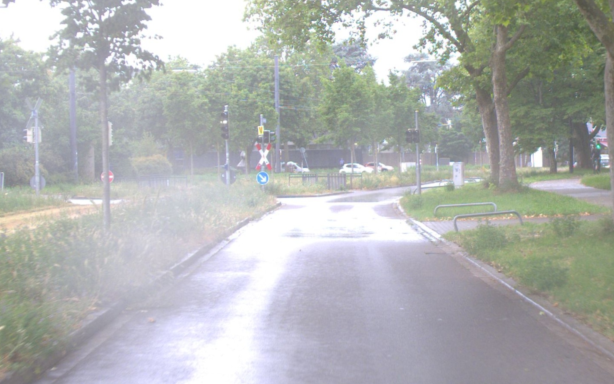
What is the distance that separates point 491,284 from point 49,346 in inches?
366

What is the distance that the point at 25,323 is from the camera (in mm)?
10374

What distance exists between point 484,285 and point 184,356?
749 centimetres

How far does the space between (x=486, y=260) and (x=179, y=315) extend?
30.1 ft

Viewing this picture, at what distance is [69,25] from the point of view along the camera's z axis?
20.6 meters

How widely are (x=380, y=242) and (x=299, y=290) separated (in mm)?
10546

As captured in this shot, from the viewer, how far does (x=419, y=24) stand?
56.5 meters

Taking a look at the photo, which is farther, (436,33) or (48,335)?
(436,33)

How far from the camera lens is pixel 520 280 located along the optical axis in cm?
1886

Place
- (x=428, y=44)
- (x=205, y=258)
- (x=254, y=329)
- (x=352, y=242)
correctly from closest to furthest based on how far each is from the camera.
(x=254, y=329)
(x=205, y=258)
(x=352, y=242)
(x=428, y=44)

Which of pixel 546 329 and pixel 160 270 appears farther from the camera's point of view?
pixel 160 270

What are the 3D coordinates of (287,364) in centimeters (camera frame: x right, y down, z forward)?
(-14, 128, 1106)

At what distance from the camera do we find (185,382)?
34.1ft

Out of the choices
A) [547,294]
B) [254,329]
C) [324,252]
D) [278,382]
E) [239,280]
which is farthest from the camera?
[324,252]

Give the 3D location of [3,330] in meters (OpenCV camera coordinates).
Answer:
(-2.08, 0.95, 10.22)

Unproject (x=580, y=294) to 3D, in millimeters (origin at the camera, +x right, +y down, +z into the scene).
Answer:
(2922, 1089, 15737)

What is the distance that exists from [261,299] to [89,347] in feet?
14.3

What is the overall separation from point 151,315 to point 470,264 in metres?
8.56

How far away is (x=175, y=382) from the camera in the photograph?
1021 cm

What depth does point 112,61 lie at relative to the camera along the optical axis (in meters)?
20.3

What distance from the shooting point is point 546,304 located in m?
15.8

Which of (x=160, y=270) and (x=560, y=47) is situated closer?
(x=160, y=270)

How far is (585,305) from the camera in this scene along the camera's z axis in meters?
14.6
